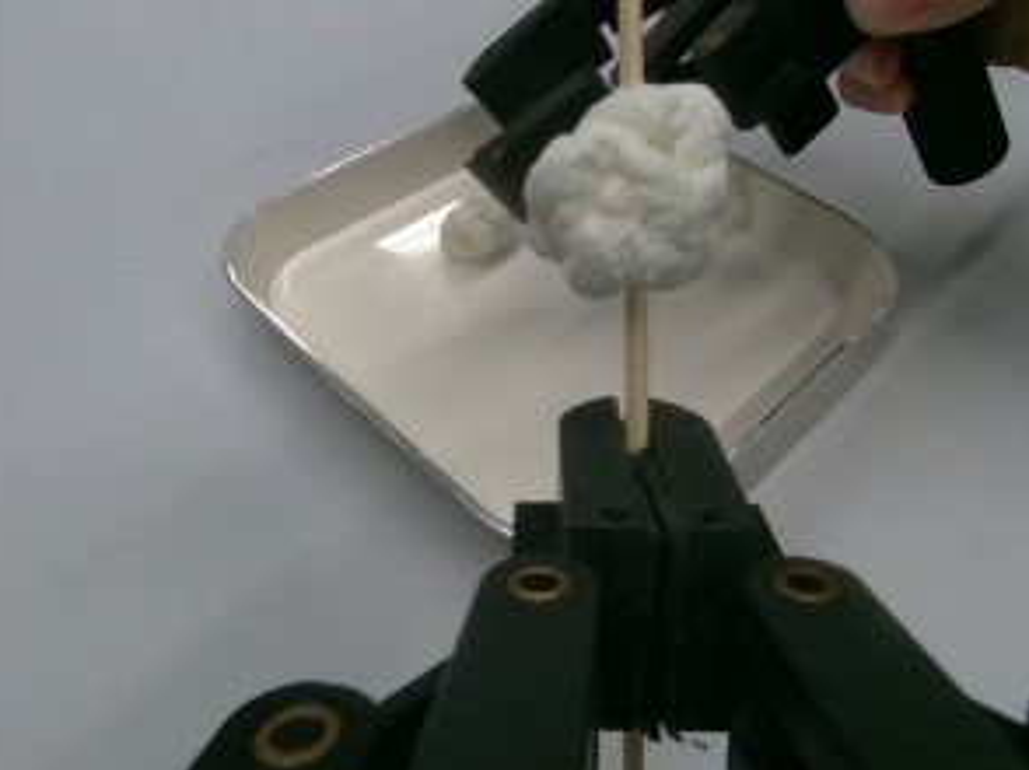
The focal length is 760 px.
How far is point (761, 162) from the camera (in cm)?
27.8
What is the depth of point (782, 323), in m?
0.221
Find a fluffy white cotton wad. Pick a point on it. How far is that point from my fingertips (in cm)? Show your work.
Where the fingertips would meet: pixel (618, 464), depth: about 11.2 cm
Fluffy white cotton wad: pixel (628, 201), depth: about 9.0 cm
Forward = object depth - fingertip depth = 9.0 - 11.2 = -2.2 cm
Right of the fingertips: about -0.1 cm
Down from the fingertips: about -3.3 cm
Straight-line distance = sqrt(forward^2 + right^2 + down^2) = sqrt((-2.2)^2 + (-0.1)^2 + (-3.3)^2) = 4.0 cm
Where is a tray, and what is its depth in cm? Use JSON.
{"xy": [463, 348], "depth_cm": 20.9}
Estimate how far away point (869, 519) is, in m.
0.182
